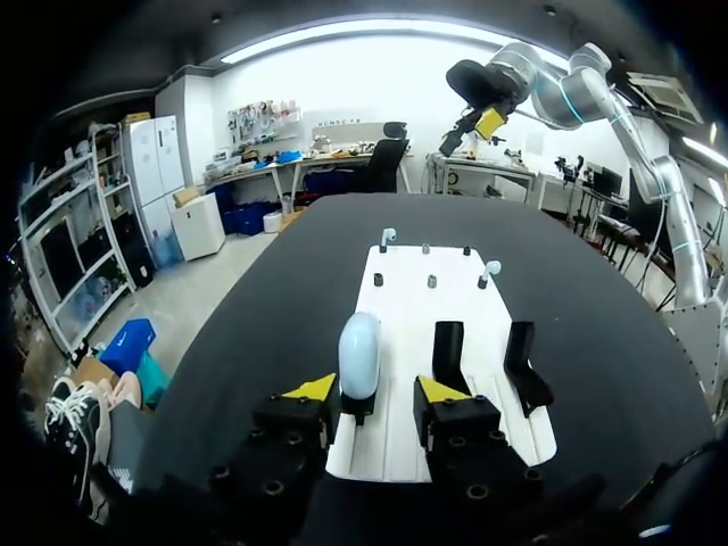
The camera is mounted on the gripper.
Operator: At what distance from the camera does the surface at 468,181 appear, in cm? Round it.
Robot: Around 278 centimeters.
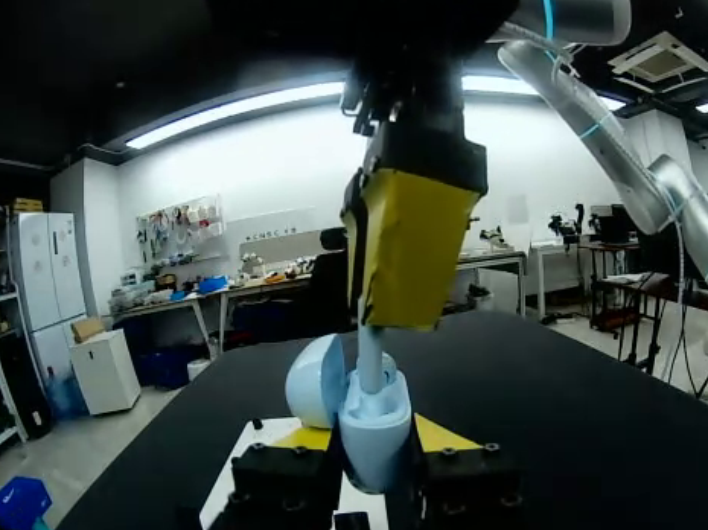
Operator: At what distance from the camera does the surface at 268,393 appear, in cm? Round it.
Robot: Around 45 centimeters.
